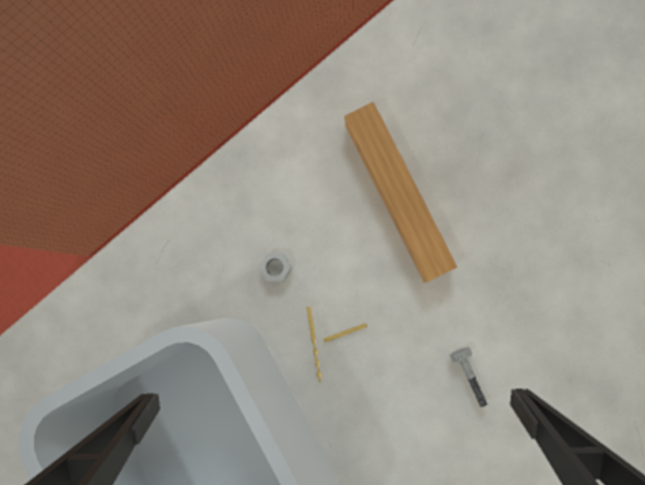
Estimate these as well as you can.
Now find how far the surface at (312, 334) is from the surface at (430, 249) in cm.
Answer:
10.0
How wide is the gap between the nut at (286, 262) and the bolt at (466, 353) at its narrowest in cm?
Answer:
12.4
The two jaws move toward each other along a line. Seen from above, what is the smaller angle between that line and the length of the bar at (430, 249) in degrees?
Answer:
65
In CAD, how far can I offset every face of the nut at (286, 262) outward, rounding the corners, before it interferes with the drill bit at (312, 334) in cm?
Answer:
2.4
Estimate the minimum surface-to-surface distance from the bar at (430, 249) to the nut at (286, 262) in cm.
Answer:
7.8
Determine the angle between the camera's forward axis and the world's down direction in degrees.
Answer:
7
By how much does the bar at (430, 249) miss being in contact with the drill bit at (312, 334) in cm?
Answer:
7.8
